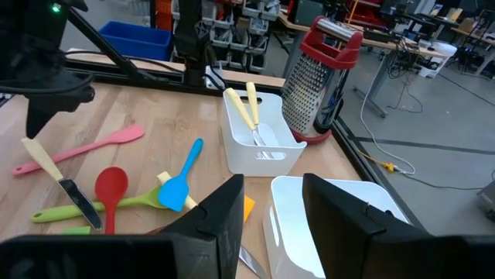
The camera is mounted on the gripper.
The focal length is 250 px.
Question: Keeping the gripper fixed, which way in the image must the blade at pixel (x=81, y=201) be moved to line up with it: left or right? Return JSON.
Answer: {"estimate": "right"}

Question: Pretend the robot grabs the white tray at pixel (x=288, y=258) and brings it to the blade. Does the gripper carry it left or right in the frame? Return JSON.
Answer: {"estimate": "left"}

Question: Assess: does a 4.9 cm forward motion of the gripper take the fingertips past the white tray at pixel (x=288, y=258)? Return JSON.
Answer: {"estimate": false}

